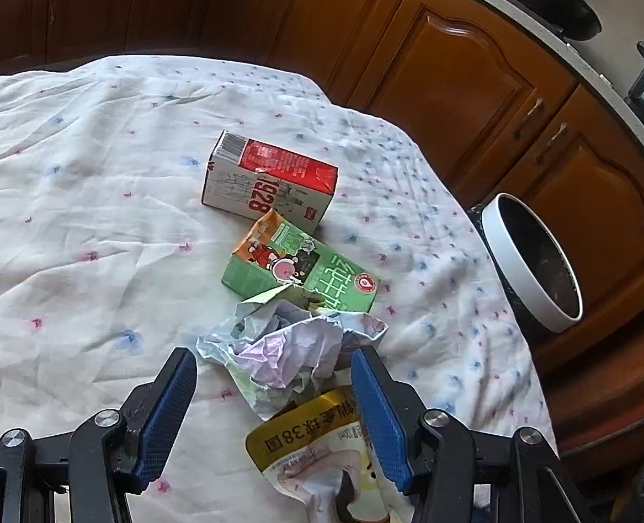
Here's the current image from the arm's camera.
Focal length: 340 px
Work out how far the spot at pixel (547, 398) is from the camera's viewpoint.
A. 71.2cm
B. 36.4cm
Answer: A
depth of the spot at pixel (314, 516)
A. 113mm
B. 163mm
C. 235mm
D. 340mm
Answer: A
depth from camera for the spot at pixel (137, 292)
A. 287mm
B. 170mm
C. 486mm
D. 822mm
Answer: B
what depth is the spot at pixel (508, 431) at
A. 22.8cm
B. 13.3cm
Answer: A
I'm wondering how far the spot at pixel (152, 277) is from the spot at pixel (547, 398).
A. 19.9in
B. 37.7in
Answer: B
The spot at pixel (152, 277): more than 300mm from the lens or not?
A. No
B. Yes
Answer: A
